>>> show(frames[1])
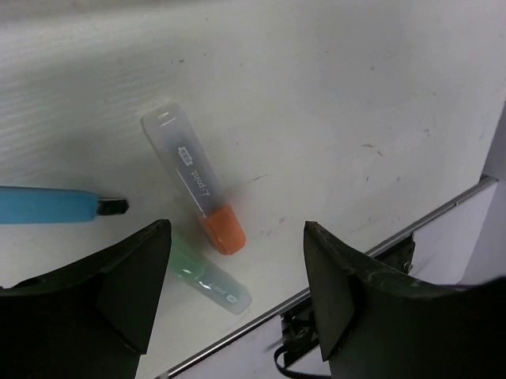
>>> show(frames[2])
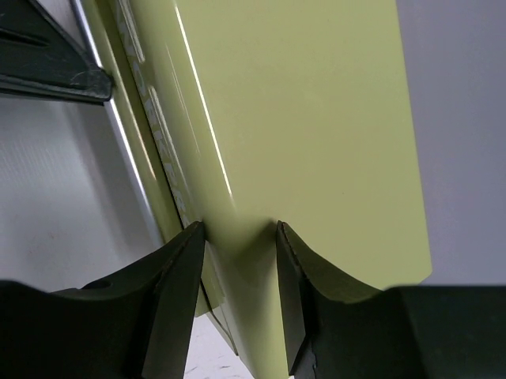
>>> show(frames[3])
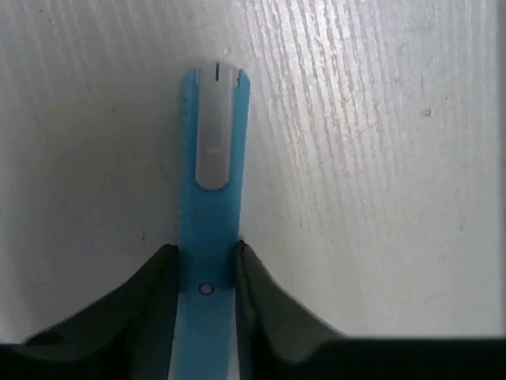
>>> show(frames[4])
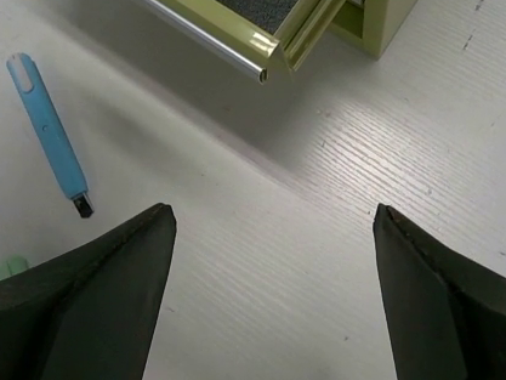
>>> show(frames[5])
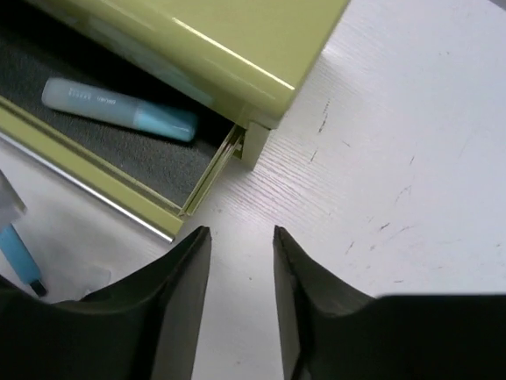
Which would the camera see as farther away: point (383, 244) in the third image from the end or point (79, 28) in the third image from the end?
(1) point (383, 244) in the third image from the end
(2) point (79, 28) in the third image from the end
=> 1
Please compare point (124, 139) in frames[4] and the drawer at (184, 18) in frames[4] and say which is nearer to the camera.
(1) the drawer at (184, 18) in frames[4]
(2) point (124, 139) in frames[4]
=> 1
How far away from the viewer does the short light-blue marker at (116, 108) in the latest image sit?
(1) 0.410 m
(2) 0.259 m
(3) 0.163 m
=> 2
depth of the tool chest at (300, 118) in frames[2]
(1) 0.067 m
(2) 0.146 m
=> 2
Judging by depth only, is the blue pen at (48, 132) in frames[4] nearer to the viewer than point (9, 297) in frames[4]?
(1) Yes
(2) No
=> 2
